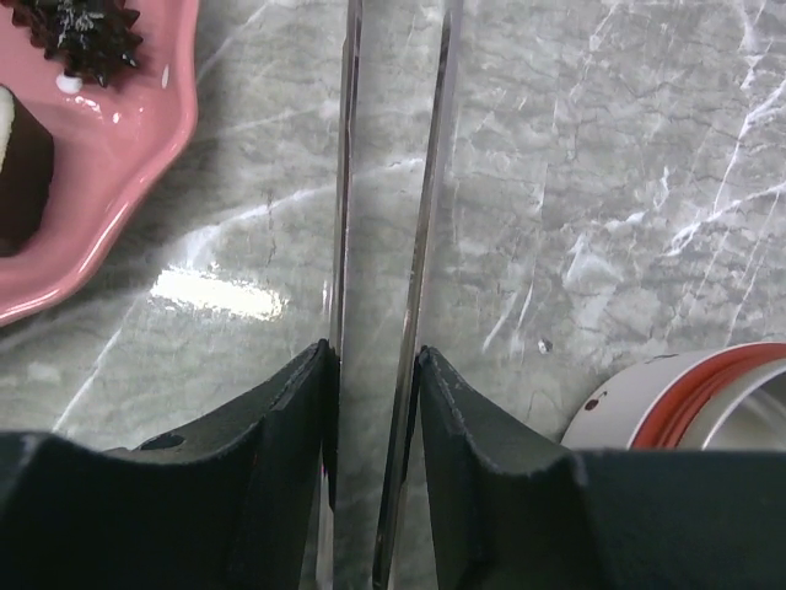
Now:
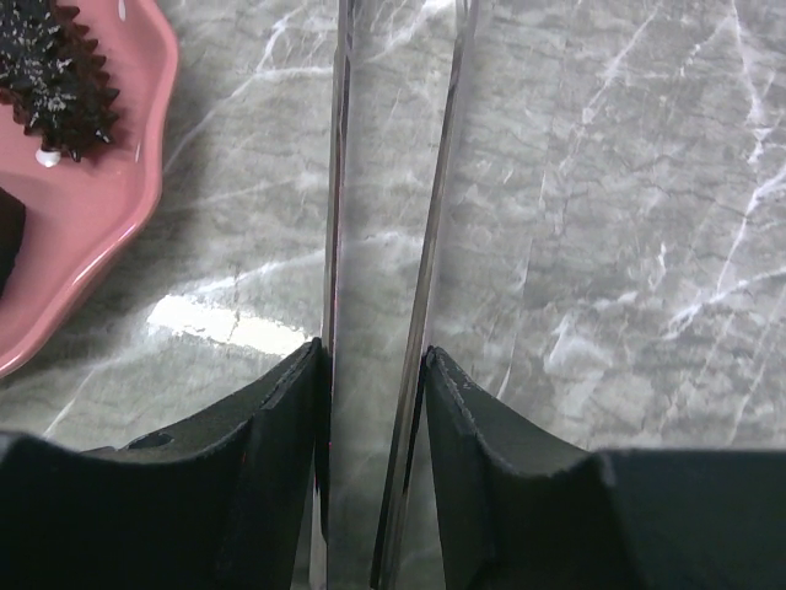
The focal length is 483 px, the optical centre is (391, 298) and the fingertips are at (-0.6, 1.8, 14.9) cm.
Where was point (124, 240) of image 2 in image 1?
[157, 176]
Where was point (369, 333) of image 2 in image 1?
[401, 256]
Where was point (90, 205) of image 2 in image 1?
[118, 136]
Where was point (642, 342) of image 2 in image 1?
[649, 258]
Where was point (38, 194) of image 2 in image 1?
[65, 123]
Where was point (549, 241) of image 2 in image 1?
[563, 166]
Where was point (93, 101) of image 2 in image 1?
[119, 22]
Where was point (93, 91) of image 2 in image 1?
[117, 11]
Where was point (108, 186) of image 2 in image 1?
[135, 115]
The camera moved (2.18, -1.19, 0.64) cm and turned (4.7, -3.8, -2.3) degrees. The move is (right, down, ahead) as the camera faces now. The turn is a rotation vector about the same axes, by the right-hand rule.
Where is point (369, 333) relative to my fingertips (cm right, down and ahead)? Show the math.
Same point in image 1: (401, 256)
Lens distortion: small
With the camera's turn undone = (401, 256) rotated by (-4.7, 3.8, 2.3) degrees = (434, 297)
Disparity in x = 434 - 369 = 65 px
Pixels from centre = 434 - 391 = 43 px
Depth = (focal length · move right - pixels from centre · move ahead) / disparity = (483 · 2.18 - 43 · 0.64) / 65 = (1052.94 - 27.52) / 65 = 1025.42 / 65 = 15.8 cm
Right of the camera = (x - centre x) · depth / focal length = (369 - 391) · 15.8 / 483 = -0.7 cm
Down from the camera = (y - centre y) · depth / focal length = (333 - 298) · 15.8 / 483 = 1.1 cm
From the fingertips = (right, down, depth) - fingertips = (-0.7, 1.1, 15.8) - (-0.6, 1.8, 14.9) = (-0.1, -0.7, 0.9) cm
Would the fingertips close on that exact spot? maybe
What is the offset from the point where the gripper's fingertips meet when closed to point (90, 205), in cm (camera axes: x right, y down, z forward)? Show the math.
Same point in image 1: (118, 136)
Lens distortion: small
With the camera's turn undone = (118, 136) rotated by (-4.7, 3.8, 2.3) degrees = (170, 174)
Disparity in x = 170 - 90 = 80 px
Pixels from centre = 170 - 391 = -221 px
Depth = (focal length · move right - pixels from centre · move ahead) / disparity = (483 · 2.18 - (-221) · 0.64) / 80 = (1052.94 - (-141.44)) / 80 = 1194.38 / 80 = 14.9 cm
Right of the camera = (x - centre x) · depth / focal length = (90 - 391) · 14.9 / 483 = -9.3 cm
Down from the camera = (y - centre y) · depth / focal length = (205 - 298) · 14.9 / 483 = -2.9 cm
From the fingertips = (right, down, depth) - fingertips = (-9.3, -2.9, 14.9) - (-0.6, 1.8, 14.9) = (-8.7, -4.7, 0.0) cm
Would the fingertips close on that exact spot? no
